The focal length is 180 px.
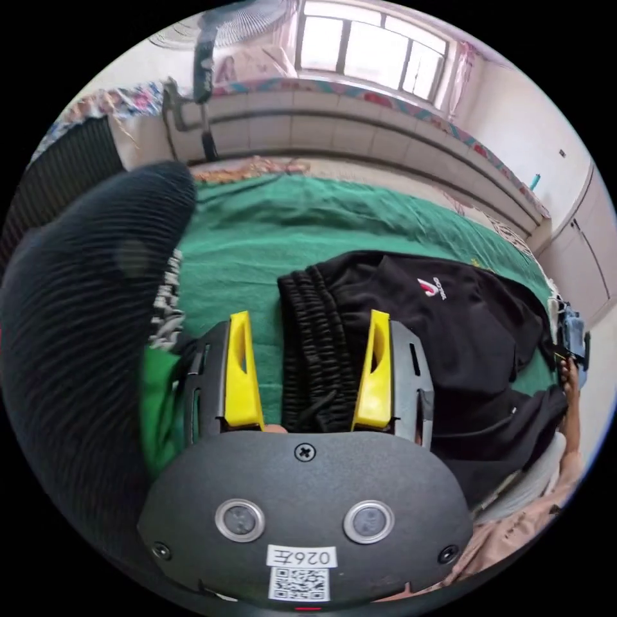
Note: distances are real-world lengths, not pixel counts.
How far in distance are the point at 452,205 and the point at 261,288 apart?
1018mm

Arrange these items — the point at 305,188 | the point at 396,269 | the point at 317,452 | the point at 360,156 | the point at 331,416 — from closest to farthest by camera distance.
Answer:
the point at 317,452 → the point at 331,416 → the point at 396,269 → the point at 305,188 → the point at 360,156

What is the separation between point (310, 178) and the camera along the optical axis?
1.735 feet

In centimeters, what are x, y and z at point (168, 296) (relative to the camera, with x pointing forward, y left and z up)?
(24.0, 23.1, 2.9)

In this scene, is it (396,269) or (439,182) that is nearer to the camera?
(396,269)

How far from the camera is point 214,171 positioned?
532mm

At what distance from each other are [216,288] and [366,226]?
1.325 ft

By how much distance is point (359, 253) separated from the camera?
0.339 meters

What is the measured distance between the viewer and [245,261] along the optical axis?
360 millimetres

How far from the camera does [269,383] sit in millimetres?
260

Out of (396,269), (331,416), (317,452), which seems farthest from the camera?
(396,269)

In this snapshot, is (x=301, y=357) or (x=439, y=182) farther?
(x=439, y=182)

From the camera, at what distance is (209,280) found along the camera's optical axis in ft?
1.084

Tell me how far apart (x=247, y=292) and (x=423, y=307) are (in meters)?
0.337

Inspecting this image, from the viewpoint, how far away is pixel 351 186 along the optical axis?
51.8 cm

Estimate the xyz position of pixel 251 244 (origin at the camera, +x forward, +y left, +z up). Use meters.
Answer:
(0.385, 0.134, 0.160)

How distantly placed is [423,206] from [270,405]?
773 mm

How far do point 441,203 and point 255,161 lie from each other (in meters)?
0.857

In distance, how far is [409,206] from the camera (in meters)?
0.507

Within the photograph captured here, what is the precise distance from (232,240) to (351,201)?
349mm

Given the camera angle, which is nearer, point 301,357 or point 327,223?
point 301,357

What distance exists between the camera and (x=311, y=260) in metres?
0.369

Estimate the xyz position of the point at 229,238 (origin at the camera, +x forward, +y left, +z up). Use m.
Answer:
(0.392, 0.197, 0.183)
